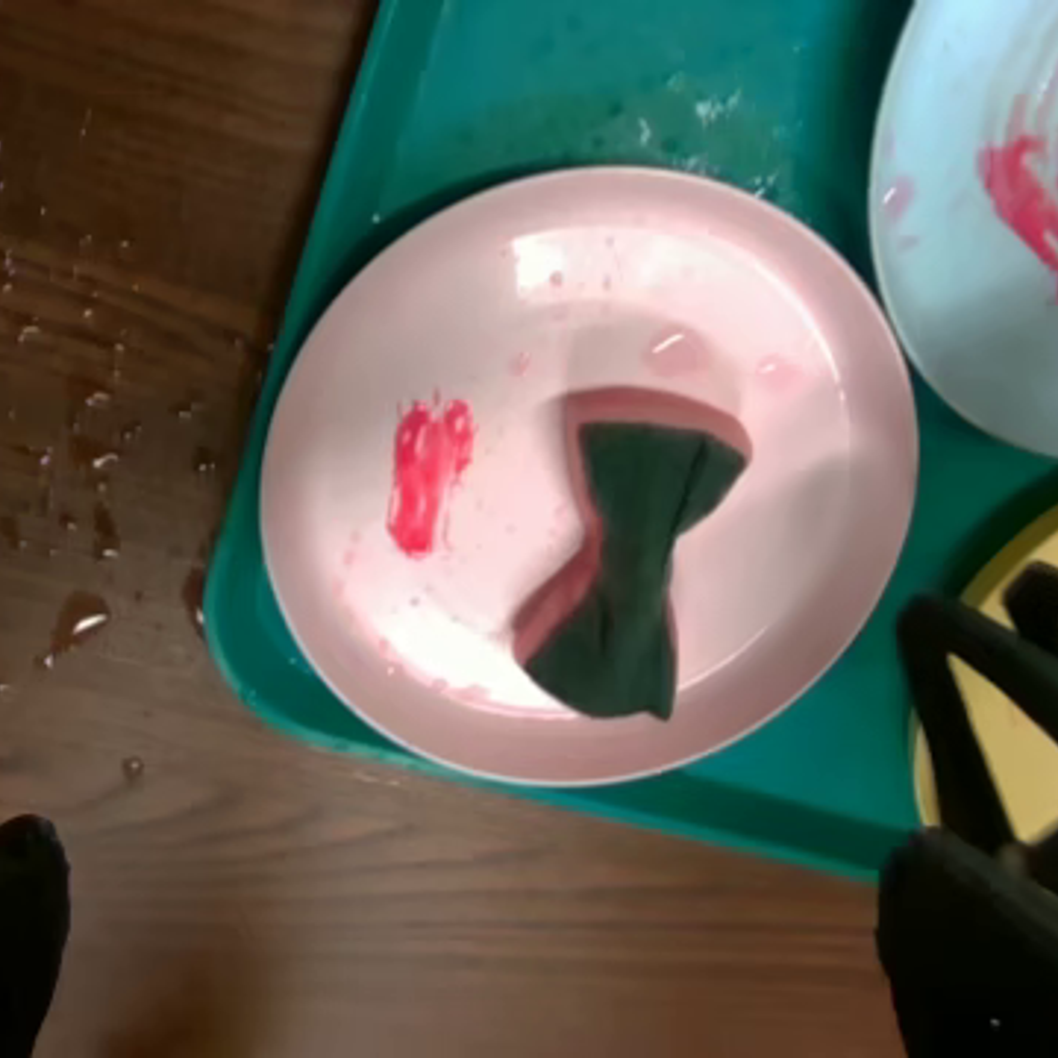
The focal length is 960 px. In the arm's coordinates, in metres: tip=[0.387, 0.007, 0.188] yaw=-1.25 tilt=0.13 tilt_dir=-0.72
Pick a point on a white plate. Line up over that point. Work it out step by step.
White plate: at (783, 398)
Where the gripper would land: (403, 395)
Gap right in the image ~ 0.111 m
Gap up in the image ~ -0.002 m
Image right, in the arm's axes = (cos(yaw), sin(yaw)) = (cos(-1.25), sin(-1.25)) = (0.315, -0.949)
Image up, in the arm's axes = (-sin(yaw), cos(yaw)) = (0.949, 0.315)
Move = gap right * image right + gap up * image up = 0.111 * (0.315, -0.949) + (-0.002) * (0.949, 0.315) = (0.033, -0.106) m
Goal = tip + move = (0.387, 0.007) + (0.033, -0.106) = (0.420, -0.099) m
Length of the move = sqrt(0.033**2 + (-0.106)**2) = 0.111 m
Lined up to begin with (within 0.02 m)? 0.111 >= 0.02, so no
